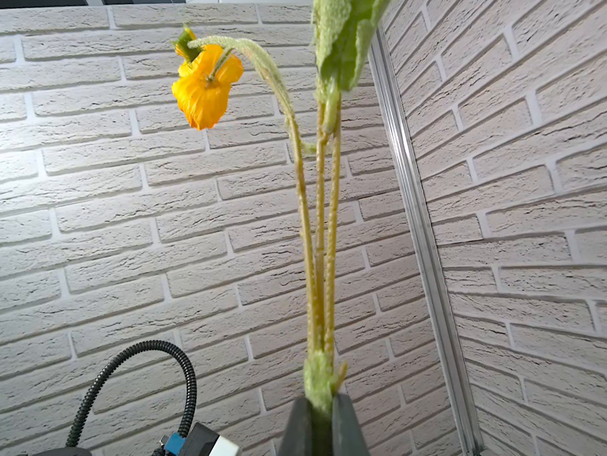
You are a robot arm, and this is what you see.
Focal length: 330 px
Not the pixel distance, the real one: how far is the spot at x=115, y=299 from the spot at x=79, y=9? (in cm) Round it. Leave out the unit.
49
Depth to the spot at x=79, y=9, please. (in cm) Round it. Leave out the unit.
62
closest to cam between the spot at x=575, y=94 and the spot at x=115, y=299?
spot at x=575, y=94
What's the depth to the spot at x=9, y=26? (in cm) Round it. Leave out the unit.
59
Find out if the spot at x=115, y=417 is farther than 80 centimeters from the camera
no
